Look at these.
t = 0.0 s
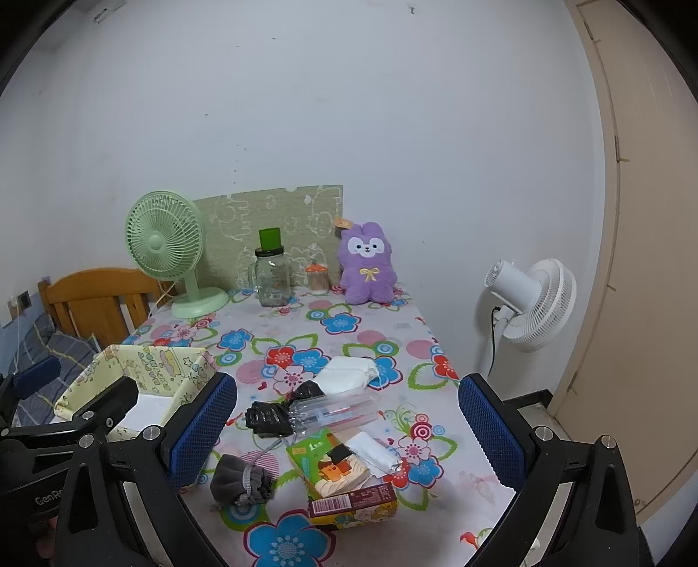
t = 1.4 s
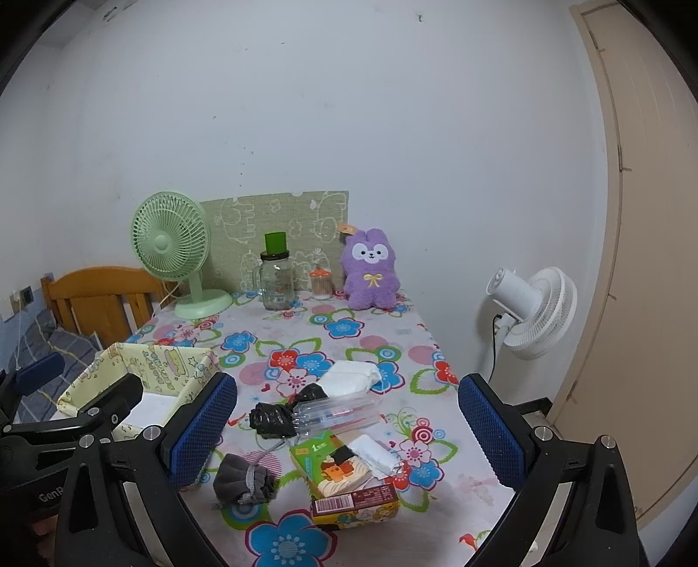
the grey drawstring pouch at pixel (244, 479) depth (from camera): 20.1 centimeters.
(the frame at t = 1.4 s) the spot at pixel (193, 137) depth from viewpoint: 59.1 centimeters.
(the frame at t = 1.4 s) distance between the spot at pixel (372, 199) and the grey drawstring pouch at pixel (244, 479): 68.9 centimeters.
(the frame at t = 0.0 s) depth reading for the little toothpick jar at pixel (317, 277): 68.0 centimeters.
